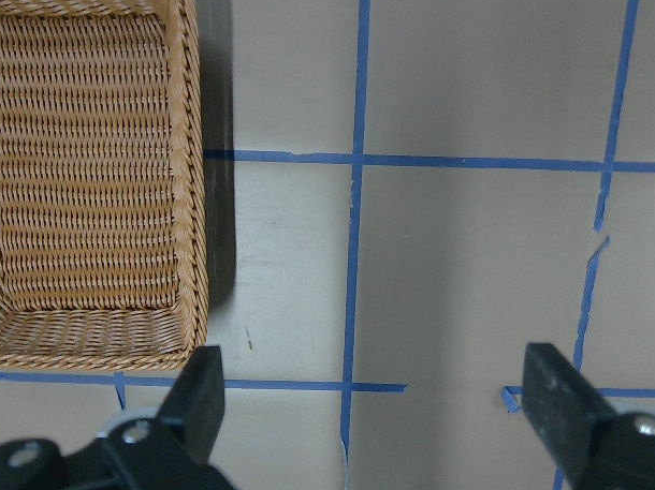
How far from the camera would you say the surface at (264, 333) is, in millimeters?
I'd estimate 506 mm.
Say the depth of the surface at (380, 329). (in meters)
It's about 0.505 m away.
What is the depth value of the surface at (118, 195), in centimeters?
The surface at (118, 195) sits about 46.6 cm away.
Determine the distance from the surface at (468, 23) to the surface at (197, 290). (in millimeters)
Around 331 mm.
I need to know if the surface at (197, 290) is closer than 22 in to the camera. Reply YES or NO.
YES.
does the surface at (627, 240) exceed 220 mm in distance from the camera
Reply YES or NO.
YES.
